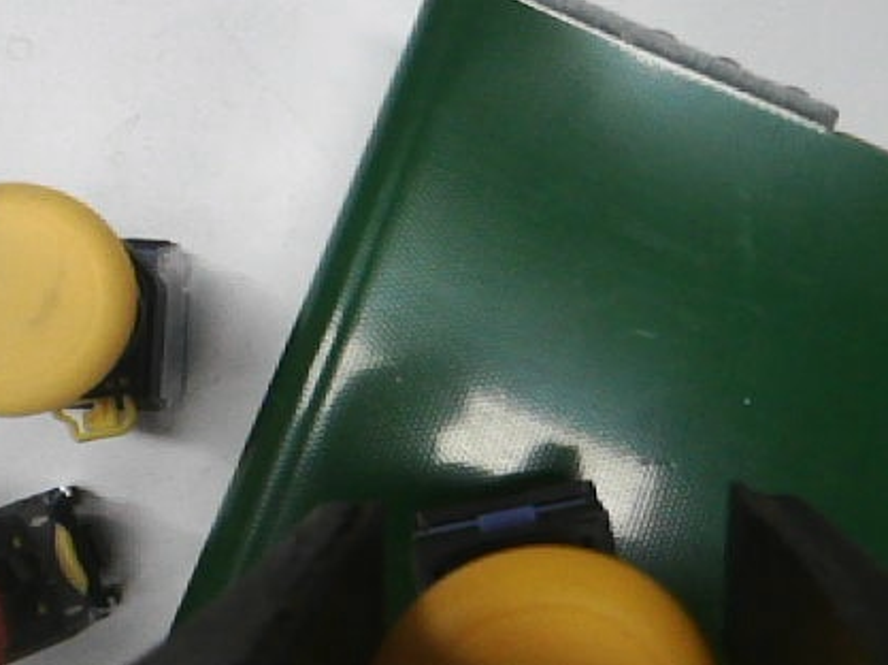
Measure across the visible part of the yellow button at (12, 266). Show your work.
True size: about 3.7 cm
Opposite edges: (12, 184), (12, 414)
Size in pixels = 414 - 184 = 230 px
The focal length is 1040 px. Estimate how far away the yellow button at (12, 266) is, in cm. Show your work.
Distance from the camera = focal length * true size / size in pixels = 1040 * 3.7 / 230 = 16.7 cm
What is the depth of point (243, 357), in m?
0.244
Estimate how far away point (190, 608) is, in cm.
17.8
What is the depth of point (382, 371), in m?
0.180
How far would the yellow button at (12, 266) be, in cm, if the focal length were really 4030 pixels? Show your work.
Distance from the camera = focal length * true size / size in pixels = 4030 * 3.7 / 230 = 64.8 cm
